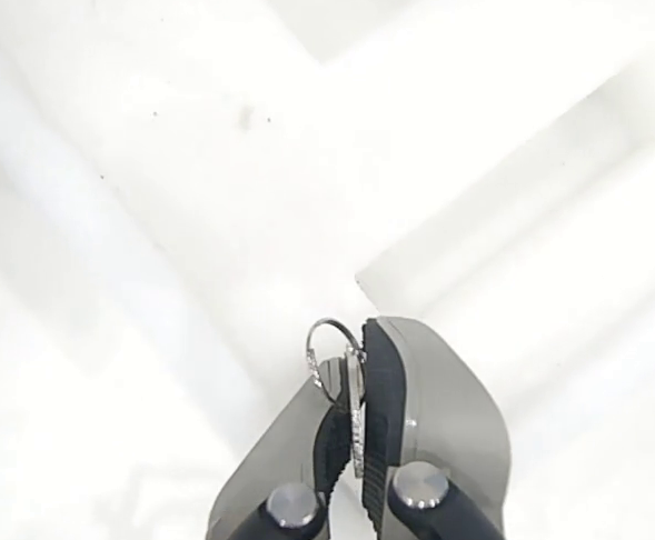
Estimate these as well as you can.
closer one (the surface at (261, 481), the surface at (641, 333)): surface at (261, 481)
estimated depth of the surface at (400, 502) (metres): 0.078
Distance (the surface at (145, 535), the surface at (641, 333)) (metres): 0.210
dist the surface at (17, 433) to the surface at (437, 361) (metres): 0.175
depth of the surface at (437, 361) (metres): 0.103
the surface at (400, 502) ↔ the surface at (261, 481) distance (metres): 0.027
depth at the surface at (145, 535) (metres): 0.206
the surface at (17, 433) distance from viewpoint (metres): 0.199
